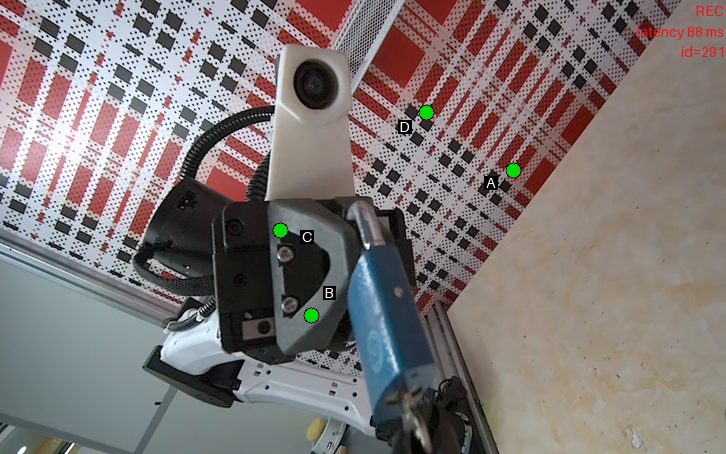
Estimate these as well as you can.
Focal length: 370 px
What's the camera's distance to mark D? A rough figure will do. The camera's distance to mark D comes out to 68cm.
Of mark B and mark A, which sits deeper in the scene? From the camera's viewpoint, the farther of mark B and mark A is mark A.
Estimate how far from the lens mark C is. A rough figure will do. The depth of mark C is 17cm.
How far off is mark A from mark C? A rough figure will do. Measured point to point, mark C and mark A are 65cm apart.
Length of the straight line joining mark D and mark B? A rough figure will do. Going straight from mark D to mark B covers 59cm.
